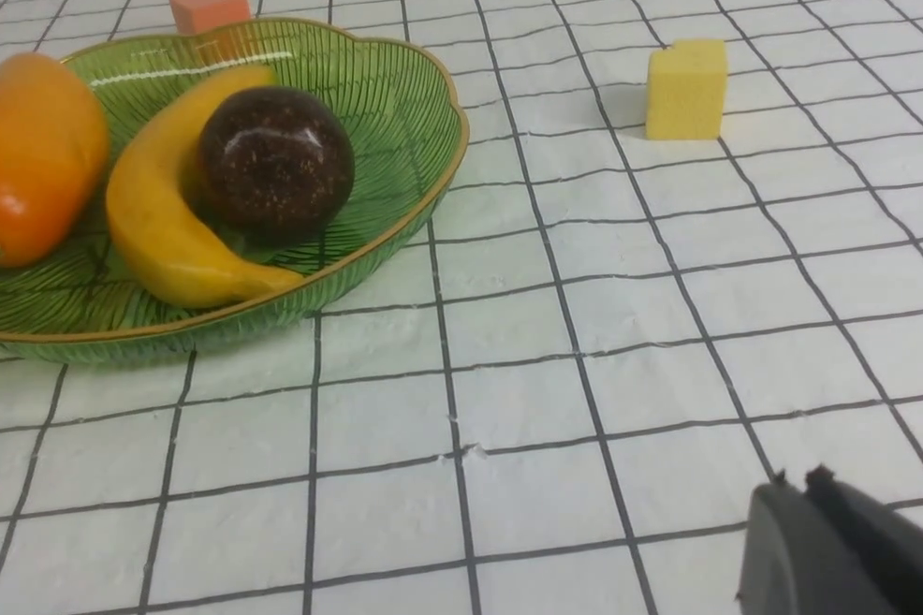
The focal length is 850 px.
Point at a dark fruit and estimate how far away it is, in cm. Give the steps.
Position in the image: (275, 158)
Edges: (210, 116), (339, 210)
Size in the image = sqrt((339 - 210)^2 + (210 - 116)^2) = 160 px
Real size ≈ 6.1 cm
Depth = focal length * real size / size in the image = 850 * 6.1 / 160 = 32.4 cm
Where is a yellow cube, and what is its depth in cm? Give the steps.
Position in the image: (687, 86)
Edges: (687, 39), (687, 139)
Size in the image = 139 - 39 = 100 px
Real size ≈ 4.6 cm
Depth = focal length * real size / size in the image = 850 * 4.6 / 100 = 39.1 cm
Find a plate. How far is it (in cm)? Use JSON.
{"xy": [417, 167], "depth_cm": 39.2}
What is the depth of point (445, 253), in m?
0.357
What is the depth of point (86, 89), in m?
0.402
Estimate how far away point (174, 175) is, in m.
0.353
